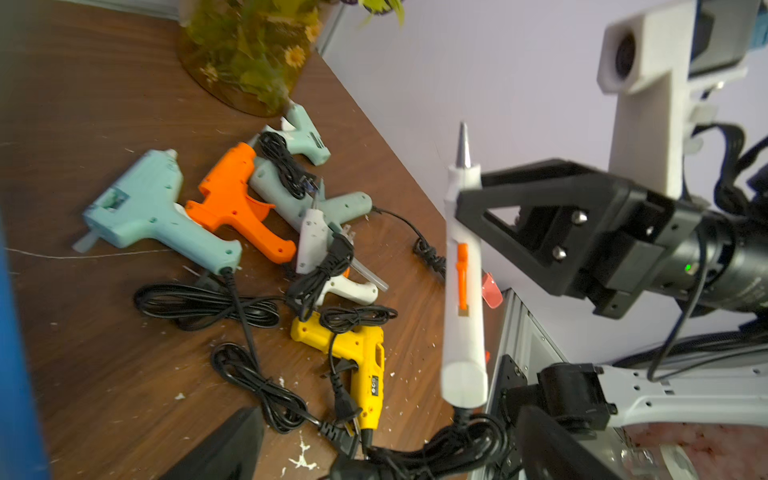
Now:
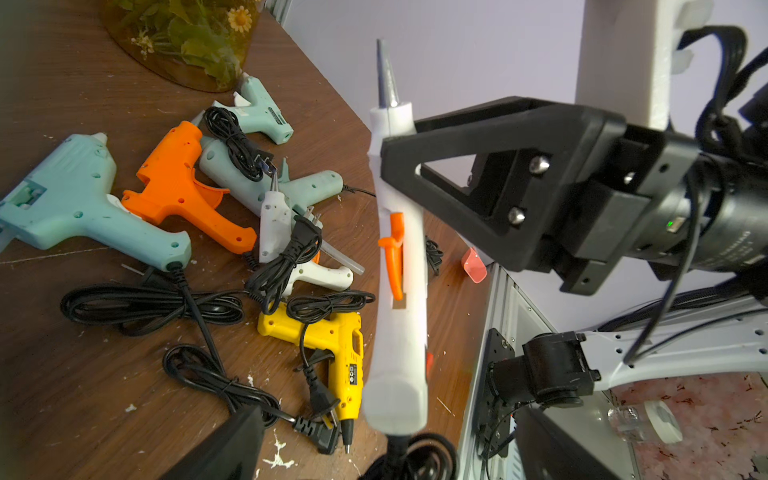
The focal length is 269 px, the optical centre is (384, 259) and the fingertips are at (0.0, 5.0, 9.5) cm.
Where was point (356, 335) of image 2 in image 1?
[378, 348]
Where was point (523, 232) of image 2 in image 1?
[564, 265]
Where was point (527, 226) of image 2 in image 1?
[568, 261]
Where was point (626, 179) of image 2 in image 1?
[647, 231]
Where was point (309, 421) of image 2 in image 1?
[332, 426]
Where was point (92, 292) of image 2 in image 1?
[159, 288]
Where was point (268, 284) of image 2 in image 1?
[304, 293]
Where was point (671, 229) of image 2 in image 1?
[689, 271]
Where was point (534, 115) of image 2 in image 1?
[576, 182]
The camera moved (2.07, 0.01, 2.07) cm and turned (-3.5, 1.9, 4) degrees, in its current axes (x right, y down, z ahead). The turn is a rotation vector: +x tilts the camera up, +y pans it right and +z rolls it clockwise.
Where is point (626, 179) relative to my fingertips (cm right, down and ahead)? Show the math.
Same point in image 1: (647, 231)
Lens distortion: small, but non-square pixels can throw off triangulation
Estimated depth ~ 10.5 cm
Right of the camera = (x - centre x) * depth / focal length = (626 - 384) * 10.5 / 269 = 9.4 cm
Down from the camera = (y - centre y) * depth / focal length = (179 - 259) * 10.5 / 269 = -3.1 cm
Offset = (right, down, depth) - fingertips = (9.4, -3.1, 10.5) - (0.0, 5.0, 9.5) = (9.4, -8.1, 1.0) cm
Between the fingers? no
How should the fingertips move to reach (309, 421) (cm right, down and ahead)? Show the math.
Same point in image 1: (332, 426)
Lens distortion: small
Without the rotation = (332, 426) rotated by (3.5, -1.9, -4) degrees = (336, 408)
Shift in x = 336 - 309 = 27 px
Pixels from centre = 336 - 384 = -48 px
Depth = (focal length * move right - pixels from centre * move ahead) / shift = (269 * 2.07 - (-48) * 2.07) / 27 = (556.83 - (-99.36)) / 27 = 656.19 / 27 = 24.3 cm
Right of the camera ~ -6.8 cm
Down from the camera ~ 13.6 cm
Offset = (right, down, depth) - fingertips = (-6.8, 13.6, 24.3) - (0.0, 5.0, 9.5) = (-6.8, 8.6, 14.8) cm
Between the fingers? no
